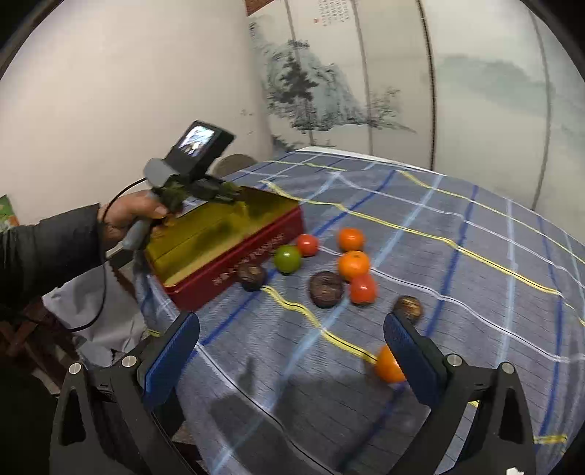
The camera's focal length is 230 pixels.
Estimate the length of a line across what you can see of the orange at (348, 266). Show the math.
True span ≈ 3.9 cm
Edge pixels: (338, 271), (367, 257)
Apparent span = √((367 - 338)² + (271 - 257)²) = 32 px
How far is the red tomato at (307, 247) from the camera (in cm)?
32.4
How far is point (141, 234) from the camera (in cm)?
27.2
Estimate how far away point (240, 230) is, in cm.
40.2
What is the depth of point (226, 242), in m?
0.379
